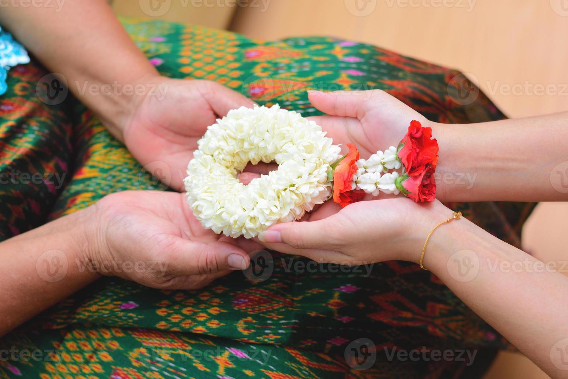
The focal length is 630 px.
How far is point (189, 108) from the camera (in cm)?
58.1
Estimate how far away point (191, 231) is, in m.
0.557
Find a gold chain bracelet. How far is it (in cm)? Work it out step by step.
Position in the image: (427, 238)
Endpoints: (420, 267), (454, 212)
Span in the image = √((454 - 420)² + (267 - 212)²) = 65 px
Physical span ≈ 5.0 cm
Depth = focal length · physical span / span in the image = 630 · 5.0 / 65 = 48.5 cm
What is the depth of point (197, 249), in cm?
50.0
